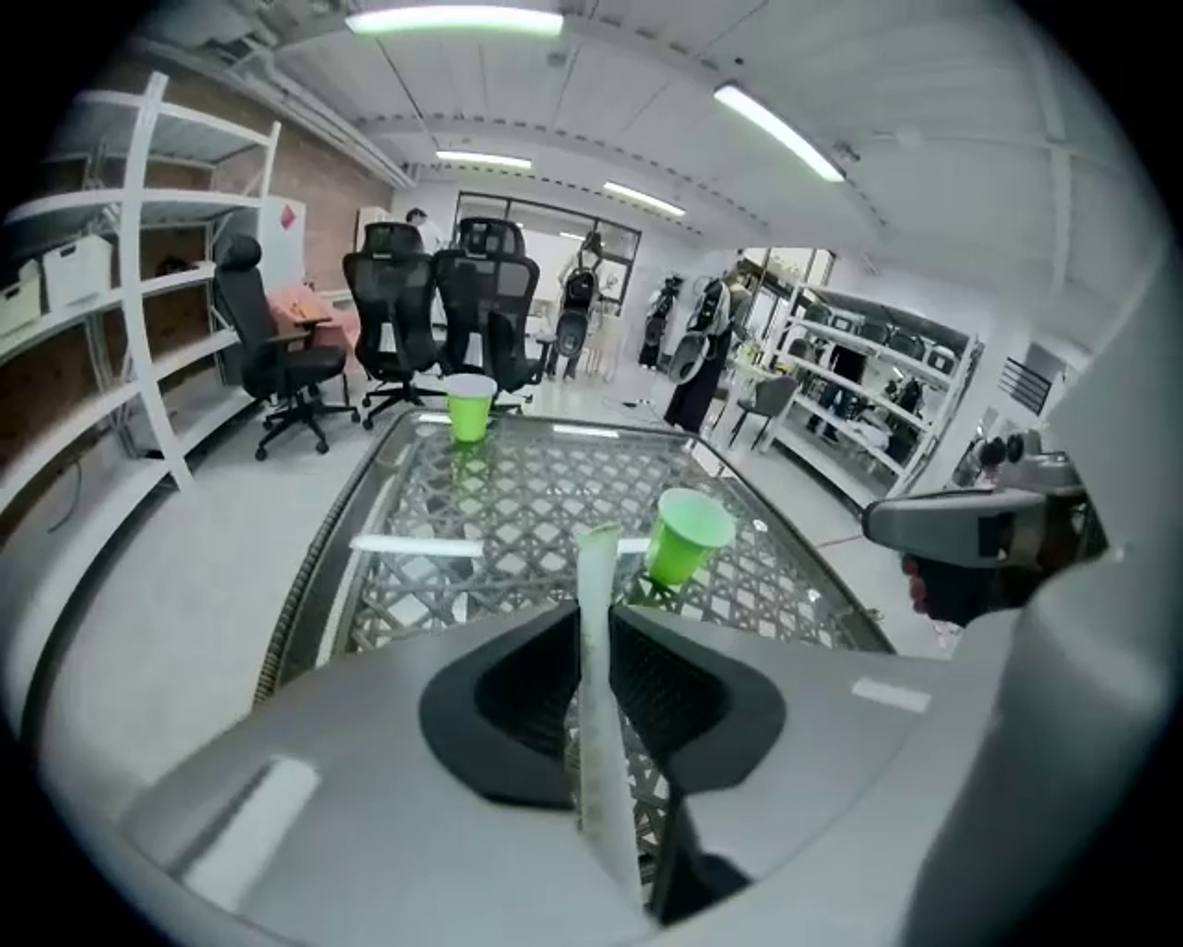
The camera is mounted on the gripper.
The green cup at (692, 528) — how wide is it in reality? Roughly is fine.
6 cm
Actual length of the green cup at (692, 528), please. Roughly is fine.
9 cm
At what distance from the camera does the green cup at (692, 528) appear? Roughly is fine.
23 cm
